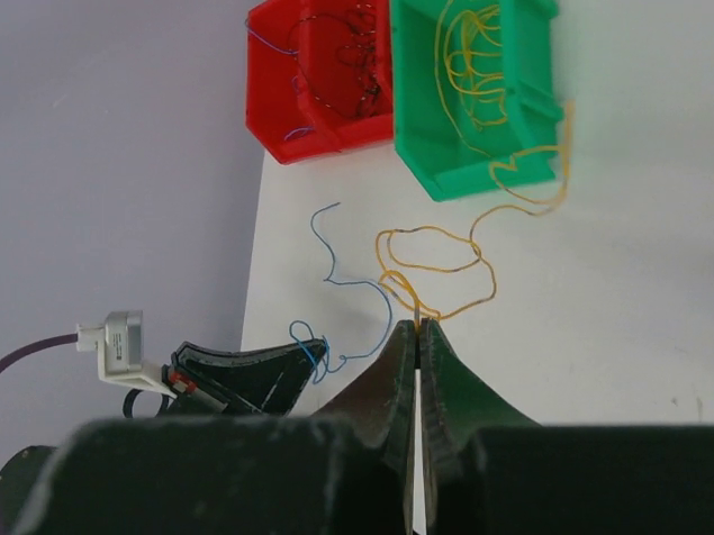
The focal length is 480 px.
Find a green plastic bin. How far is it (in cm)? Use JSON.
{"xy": [530, 114], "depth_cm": 35.1}
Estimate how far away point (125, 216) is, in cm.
65.2
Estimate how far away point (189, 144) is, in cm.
69.3
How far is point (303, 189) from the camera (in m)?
0.634
